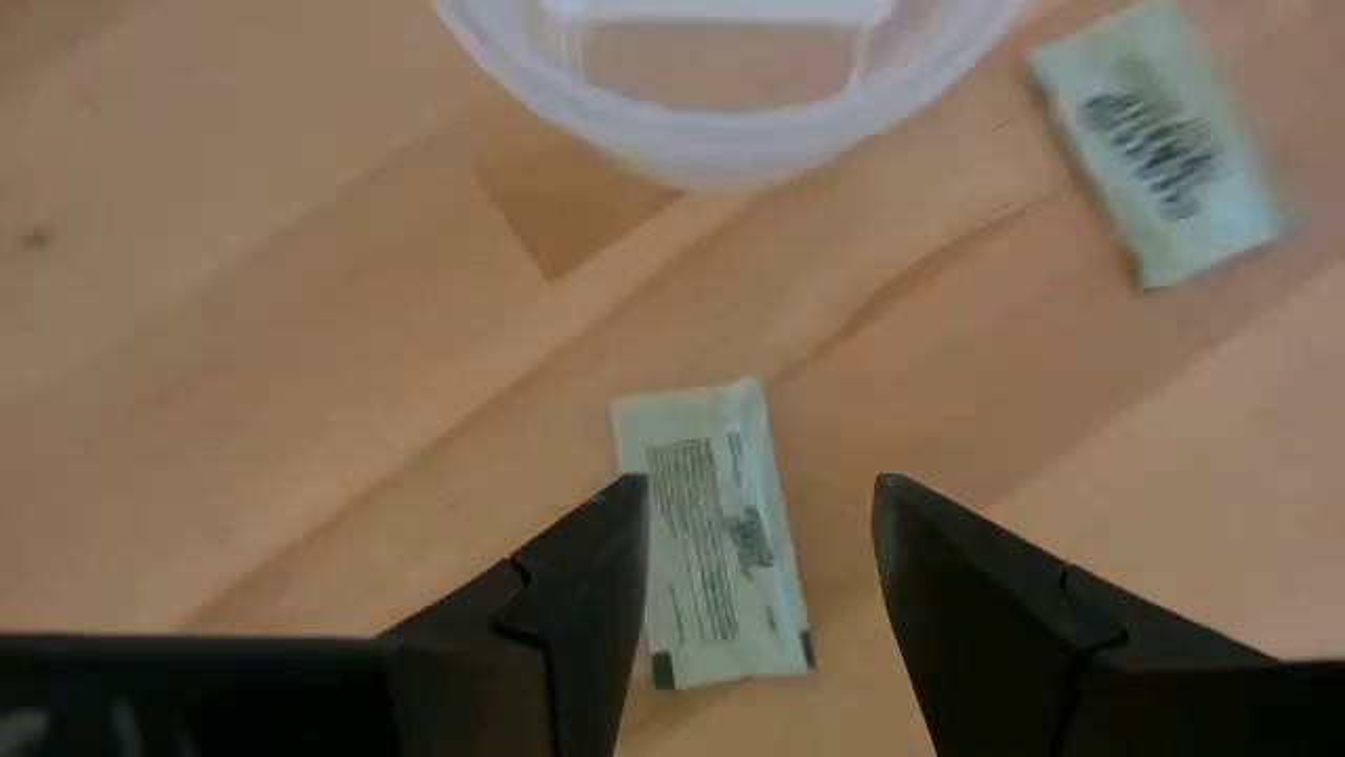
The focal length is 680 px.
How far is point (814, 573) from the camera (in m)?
0.14
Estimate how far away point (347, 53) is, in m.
0.16
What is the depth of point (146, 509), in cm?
14.8
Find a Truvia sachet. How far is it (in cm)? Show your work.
Pixel: (1146, 116)
Endpoints: (1091, 177), (1230, 107)
Span in pixels = sqrt((1230 - 1091)**2 + (177 - 107)**2) = 156 px
True span ~ 3.7 cm
Depth = focal length * true span / span in pixels = 680 * 3.7 / 156 = 16.1 cm
